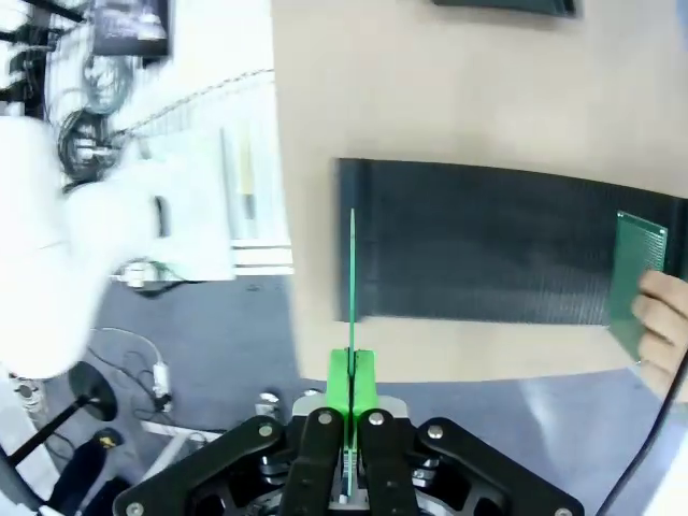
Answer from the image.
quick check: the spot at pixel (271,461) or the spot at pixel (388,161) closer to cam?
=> The spot at pixel (271,461)
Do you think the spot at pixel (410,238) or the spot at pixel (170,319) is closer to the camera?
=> The spot at pixel (410,238)
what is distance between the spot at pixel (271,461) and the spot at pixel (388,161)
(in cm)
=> ~35.8 centimetres
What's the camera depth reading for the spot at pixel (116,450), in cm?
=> ~183.1 centimetres
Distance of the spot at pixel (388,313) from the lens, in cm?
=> ~44.5 centimetres
